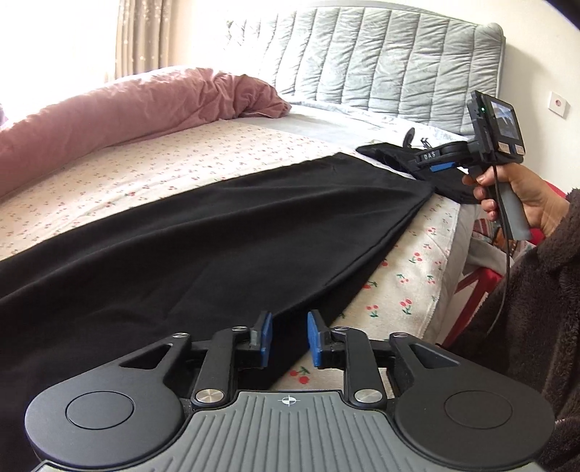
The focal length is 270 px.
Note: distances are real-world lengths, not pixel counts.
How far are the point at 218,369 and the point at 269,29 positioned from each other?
1.807 metres

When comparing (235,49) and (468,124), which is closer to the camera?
(468,124)

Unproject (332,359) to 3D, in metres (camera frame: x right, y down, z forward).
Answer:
(0.015, 0.040, 0.093)

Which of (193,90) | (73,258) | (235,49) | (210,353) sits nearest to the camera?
(210,353)

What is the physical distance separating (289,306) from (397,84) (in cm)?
115.9

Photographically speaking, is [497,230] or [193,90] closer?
[497,230]

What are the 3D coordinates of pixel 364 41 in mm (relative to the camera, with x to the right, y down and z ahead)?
(347, -991, 961)

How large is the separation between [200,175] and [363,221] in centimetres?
27.4

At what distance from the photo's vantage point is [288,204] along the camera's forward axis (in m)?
0.317

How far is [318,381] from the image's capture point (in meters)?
0.159

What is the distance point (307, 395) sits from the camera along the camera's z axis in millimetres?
61

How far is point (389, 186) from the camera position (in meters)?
0.421

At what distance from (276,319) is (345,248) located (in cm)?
12.2

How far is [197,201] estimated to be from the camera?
0.333 m

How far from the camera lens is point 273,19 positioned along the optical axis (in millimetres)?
1196

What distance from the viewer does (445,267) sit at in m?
0.269

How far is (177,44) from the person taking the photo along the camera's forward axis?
1895mm

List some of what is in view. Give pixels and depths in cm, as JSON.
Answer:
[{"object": "black pants", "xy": [188, 232], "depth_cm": 25.5}]
